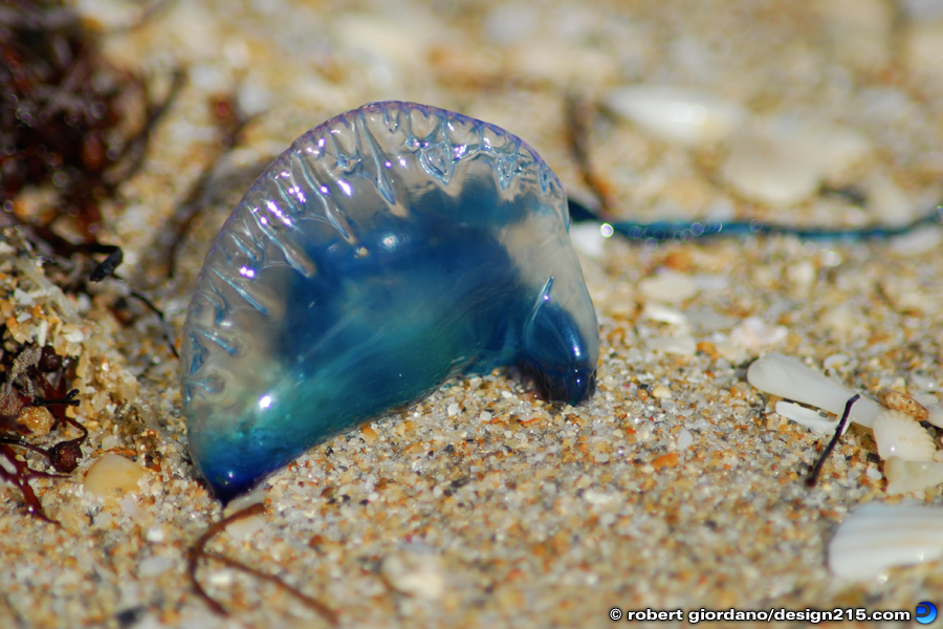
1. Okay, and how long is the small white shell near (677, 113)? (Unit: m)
0.023 m
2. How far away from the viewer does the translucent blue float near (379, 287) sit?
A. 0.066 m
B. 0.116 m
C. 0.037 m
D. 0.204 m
B
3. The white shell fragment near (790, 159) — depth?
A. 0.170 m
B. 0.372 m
A
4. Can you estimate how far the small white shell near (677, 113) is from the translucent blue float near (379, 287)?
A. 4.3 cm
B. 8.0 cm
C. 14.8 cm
B
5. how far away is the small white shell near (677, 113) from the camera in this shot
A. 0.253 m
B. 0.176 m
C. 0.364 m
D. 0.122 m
B
